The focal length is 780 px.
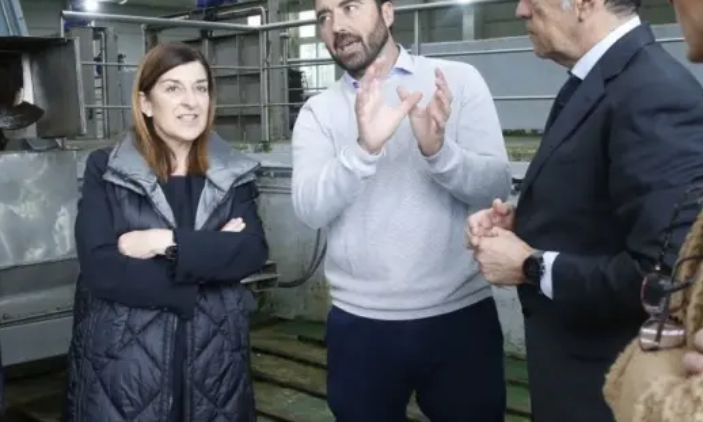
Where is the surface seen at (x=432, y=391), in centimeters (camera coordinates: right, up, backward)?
(19, -43, -193)

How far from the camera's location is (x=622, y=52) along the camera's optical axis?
138 cm

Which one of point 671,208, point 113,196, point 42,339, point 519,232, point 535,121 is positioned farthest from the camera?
point 535,121

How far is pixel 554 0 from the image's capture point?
4.80 feet

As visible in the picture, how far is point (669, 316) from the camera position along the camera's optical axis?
804mm

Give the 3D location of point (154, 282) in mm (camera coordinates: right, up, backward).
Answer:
(-444, -160, -1759)

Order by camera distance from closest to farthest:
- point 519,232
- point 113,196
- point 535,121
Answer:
1. point 519,232
2. point 113,196
3. point 535,121

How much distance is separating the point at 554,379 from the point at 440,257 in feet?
1.64

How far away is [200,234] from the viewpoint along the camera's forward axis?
1.79 meters

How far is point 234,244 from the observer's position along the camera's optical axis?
1.82 meters

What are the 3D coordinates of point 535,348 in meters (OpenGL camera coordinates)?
(0.35, -0.26, -1.52)

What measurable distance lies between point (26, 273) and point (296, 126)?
1.74 meters

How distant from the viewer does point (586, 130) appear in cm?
138

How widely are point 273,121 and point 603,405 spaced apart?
5.17m

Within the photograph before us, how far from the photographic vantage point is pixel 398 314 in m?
1.88

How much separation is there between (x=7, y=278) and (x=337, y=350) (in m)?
1.86

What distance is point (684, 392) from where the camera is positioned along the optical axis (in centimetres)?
68

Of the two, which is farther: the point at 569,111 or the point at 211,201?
the point at 211,201

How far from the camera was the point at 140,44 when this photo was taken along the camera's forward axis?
38.0 ft

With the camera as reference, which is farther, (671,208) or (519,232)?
(519,232)

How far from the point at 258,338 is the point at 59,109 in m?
2.07

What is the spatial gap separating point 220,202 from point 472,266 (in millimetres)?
631

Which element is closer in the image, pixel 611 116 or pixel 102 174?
pixel 611 116
